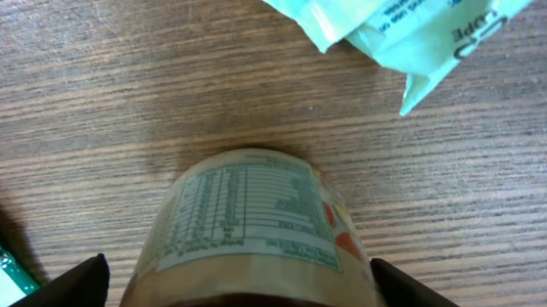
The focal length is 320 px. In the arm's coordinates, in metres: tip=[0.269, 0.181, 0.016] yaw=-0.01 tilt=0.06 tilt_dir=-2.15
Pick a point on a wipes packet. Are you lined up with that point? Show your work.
Wipes packet: pixel (430, 21)
Spot straight below the gripper: (239, 214)
Offset right in the picture ~ 0.035 m
Offset up in the picture ~ 0.070 m
Picture right, in the arm's axes = (cos(yaw), sin(yaw)) = (cos(-0.01), sin(-0.01)) = (1.000, -0.010)
Picture up, in the arm's axes = (-sin(yaw), cos(yaw)) = (0.010, 1.000)
Move = offset right * picture right + offset up * picture up = 0.035 * (1.000, -0.010) + 0.070 * (0.010, 1.000) = (0.036, 0.070) m
Goal = tip + move = (0.269, 0.181) + (0.036, 0.070) = (0.305, 0.251) m
Length of the move = sqrt(0.036**2 + 0.070**2) = 0.079 m
Lined up (within 0.02 m)? 0.079 >= 0.02, so no
